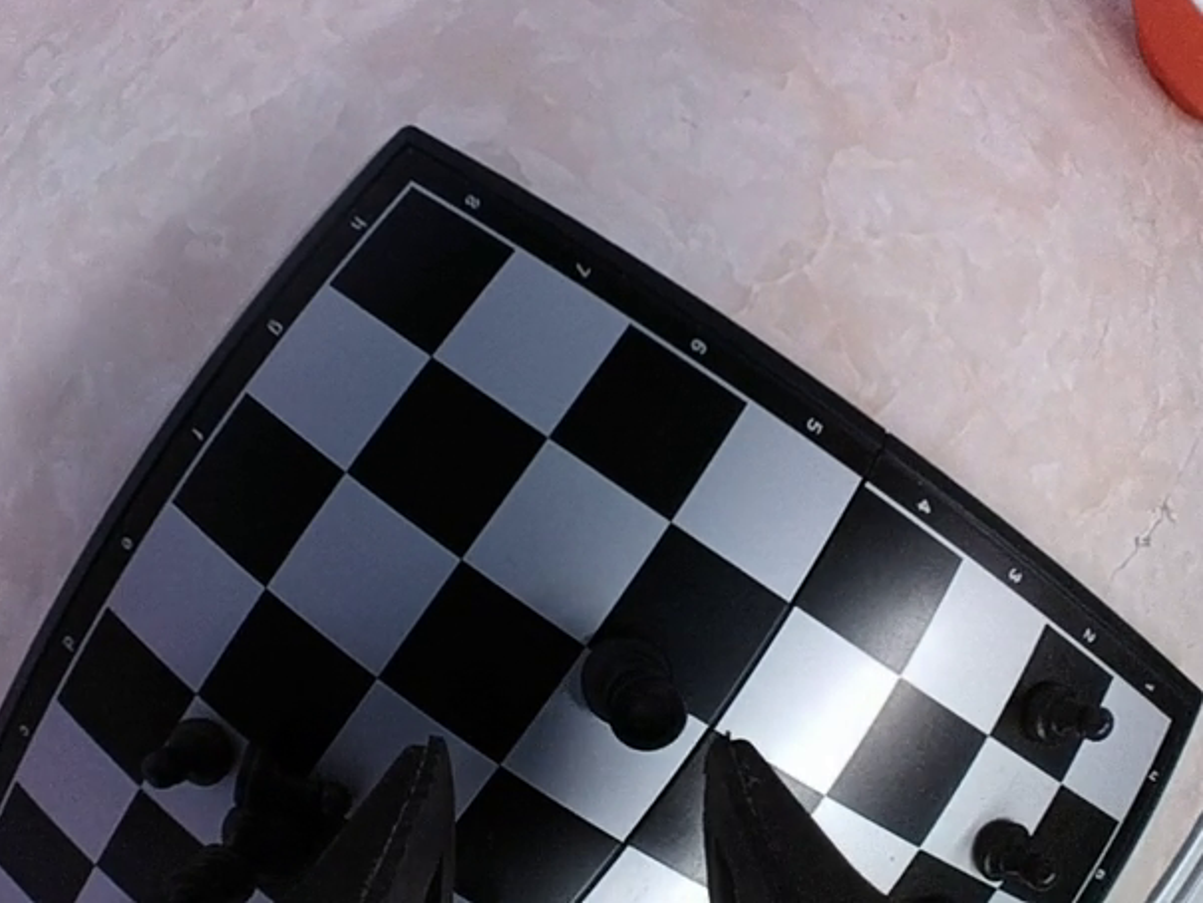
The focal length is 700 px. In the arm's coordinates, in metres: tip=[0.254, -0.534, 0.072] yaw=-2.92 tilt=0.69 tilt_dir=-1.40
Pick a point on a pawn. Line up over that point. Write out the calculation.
Pawn: pixel (197, 754)
Going straight down, the gripper lands at: (569, 720)
Error right in the picture ≈ -0.080 m
Error up in the picture ≈ -0.011 m
Picture right, in the arm's axes = (cos(yaw), sin(yaw)) = (cos(-2.92), sin(-2.92)) = (-0.976, -0.220)
Picture up, in the arm's axes = (-sin(yaw), cos(yaw)) = (0.220, -0.976)
Move = error right × picture right + error up × picture up = -0.080 × (-0.976, -0.220) + (-0.011) × (0.220, -0.976) = (0.076, 0.028) m
Target = tip + move = (0.254, -0.534) + (0.076, 0.028) = (0.330, -0.506) m
Length of the move = √(0.076² + 0.028²) = 0.081 m
Lined up already (within 0.02 m)? 0.081 ≥ 0.02, so no
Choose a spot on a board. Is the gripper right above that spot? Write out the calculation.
Board: pixel (476, 450)
Going straight down, the gripper lands at: (569, 720)
Error right in the picture ≈ -0.019 m
Error up in the picture ≈ 0.058 m
Picture right, in the arm's axes = (cos(yaw), sin(yaw)) = (cos(-2.92), sin(-2.92)) = (-0.976, -0.220)
Picture up, in the arm's axes = (-sin(yaw), cos(yaw)) = (0.220, -0.976)
Move = error right × picture right + error up × picture up = -0.019 × (-0.976, -0.220) + 0.058 × (0.220, -0.976) = (0.031, -0.052) m
Target = tip + move = (0.254, -0.534) + (0.031, -0.052) = (0.285, -0.586) m
Length of the move = √(0.031² + (-0.052)²) = 0.061 m
Lined up (within 0.02 m)? 0.061 ≥ 0.02, so no
